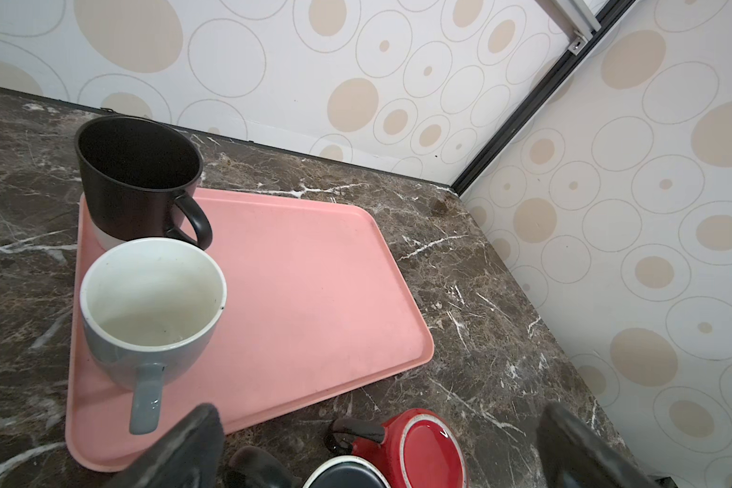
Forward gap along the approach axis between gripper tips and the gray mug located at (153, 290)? 148 mm.
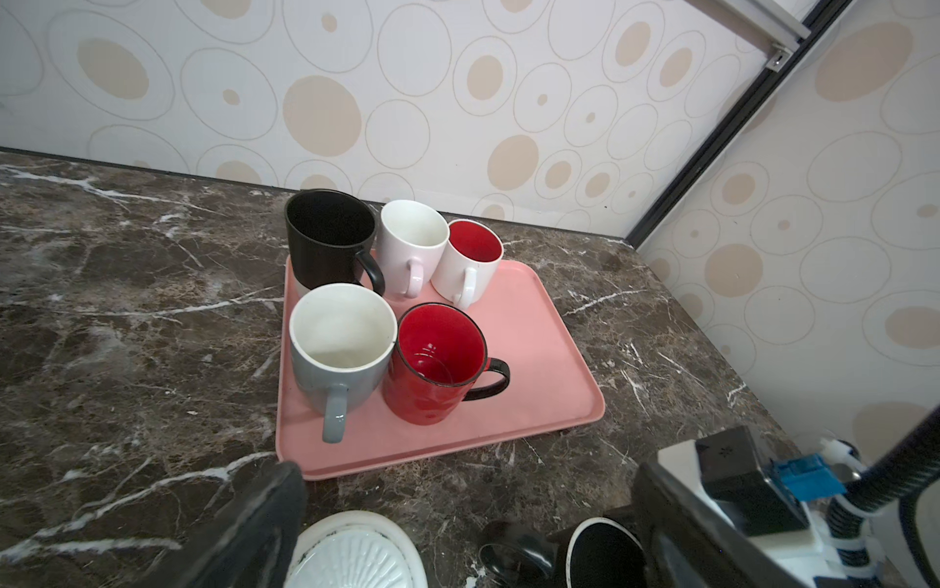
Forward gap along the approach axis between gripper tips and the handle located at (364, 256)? 246 mm.
